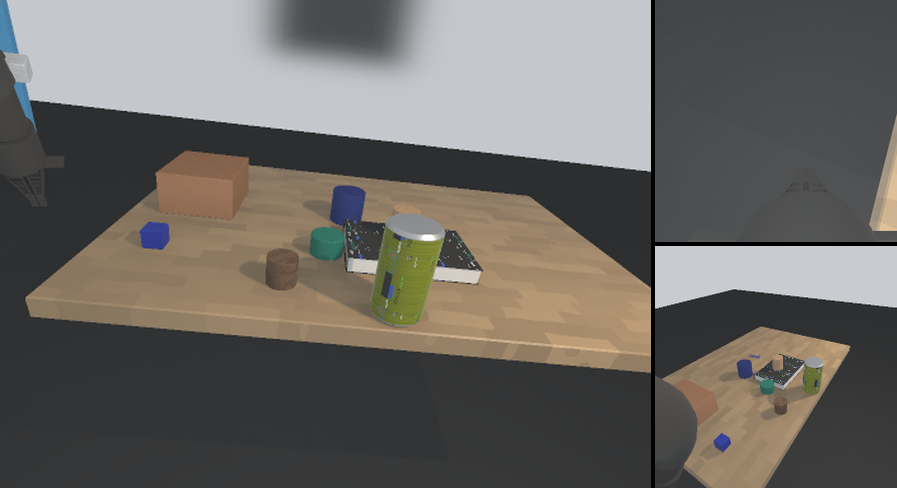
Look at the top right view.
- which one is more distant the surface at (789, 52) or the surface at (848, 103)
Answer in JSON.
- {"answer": "surface at (789, 52)"}
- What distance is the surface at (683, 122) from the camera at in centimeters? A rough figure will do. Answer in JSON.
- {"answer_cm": 111}
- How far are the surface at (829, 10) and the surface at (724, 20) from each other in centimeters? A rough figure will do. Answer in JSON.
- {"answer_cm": 70}
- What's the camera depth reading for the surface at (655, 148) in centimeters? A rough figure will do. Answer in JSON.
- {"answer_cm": 108}
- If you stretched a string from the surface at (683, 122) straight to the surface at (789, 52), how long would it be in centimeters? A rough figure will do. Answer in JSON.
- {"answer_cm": 71}
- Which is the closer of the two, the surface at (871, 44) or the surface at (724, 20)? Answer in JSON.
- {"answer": "surface at (871, 44)"}
